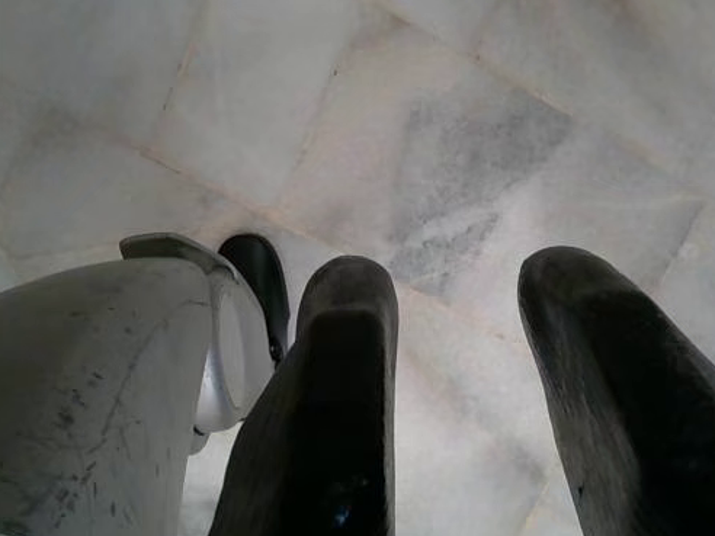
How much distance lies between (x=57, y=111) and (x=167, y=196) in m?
0.140

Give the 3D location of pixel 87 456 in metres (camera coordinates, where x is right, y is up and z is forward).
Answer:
(-0.057, -0.040, 0.129)

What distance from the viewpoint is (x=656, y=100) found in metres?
0.633

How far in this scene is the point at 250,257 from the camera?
2.010 ft

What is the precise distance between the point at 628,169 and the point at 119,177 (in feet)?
1.812

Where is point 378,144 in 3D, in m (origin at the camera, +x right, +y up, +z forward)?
(0.023, 0.133, 0.626)

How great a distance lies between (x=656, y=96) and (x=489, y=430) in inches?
16.57

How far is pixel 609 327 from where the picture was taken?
70 millimetres

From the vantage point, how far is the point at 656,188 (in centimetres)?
64.4

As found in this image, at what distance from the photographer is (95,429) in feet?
0.445

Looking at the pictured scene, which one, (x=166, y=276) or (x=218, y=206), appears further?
(x=218, y=206)

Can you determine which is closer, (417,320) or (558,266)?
(558,266)

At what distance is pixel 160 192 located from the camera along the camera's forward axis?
2.046 feet

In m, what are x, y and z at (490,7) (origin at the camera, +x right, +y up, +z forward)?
(0.143, 0.280, 0.614)

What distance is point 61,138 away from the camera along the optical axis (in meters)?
0.614

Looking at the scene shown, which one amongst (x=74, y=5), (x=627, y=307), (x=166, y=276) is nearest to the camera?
(x=627, y=307)

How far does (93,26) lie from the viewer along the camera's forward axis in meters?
0.601

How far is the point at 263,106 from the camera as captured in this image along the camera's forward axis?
0.617 metres

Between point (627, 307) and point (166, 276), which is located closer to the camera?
point (627, 307)

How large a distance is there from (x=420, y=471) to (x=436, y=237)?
0.266 metres

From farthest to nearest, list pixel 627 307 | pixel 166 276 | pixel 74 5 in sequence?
1. pixel 74 5
2. pixel 166 276
3. pixel 627 307

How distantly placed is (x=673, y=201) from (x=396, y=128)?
0.327 m

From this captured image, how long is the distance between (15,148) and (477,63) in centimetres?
49.0
